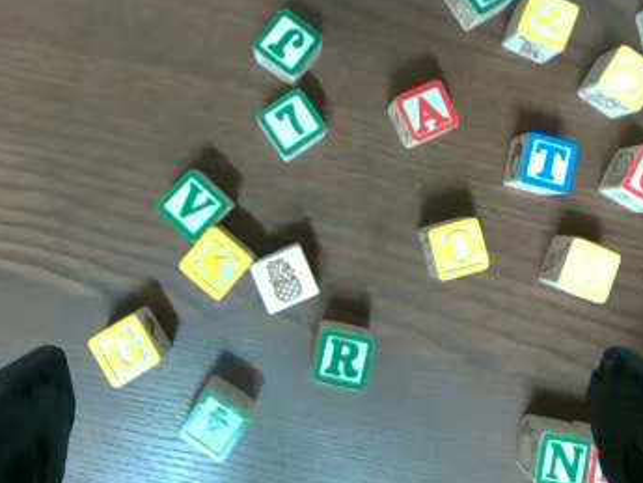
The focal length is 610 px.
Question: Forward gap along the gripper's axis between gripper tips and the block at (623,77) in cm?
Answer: 27.2 cm.

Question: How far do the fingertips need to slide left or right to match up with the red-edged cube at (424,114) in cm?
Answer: Right 5.6 cm.

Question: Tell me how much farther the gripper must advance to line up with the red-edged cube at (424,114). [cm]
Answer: 25.6 cm.

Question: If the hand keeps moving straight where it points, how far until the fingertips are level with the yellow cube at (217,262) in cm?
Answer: 20.8 cm.

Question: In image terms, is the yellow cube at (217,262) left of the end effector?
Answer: Yes.

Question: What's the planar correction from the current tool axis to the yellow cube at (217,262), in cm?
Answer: Left 6.0 cm / down 12.2 cm.

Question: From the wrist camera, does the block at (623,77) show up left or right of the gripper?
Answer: Right.

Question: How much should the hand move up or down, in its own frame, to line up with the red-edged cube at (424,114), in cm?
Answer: Down 5.3 cm.

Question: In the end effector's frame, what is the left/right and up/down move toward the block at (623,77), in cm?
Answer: Right 17.5 cm / down 3.6 cm.

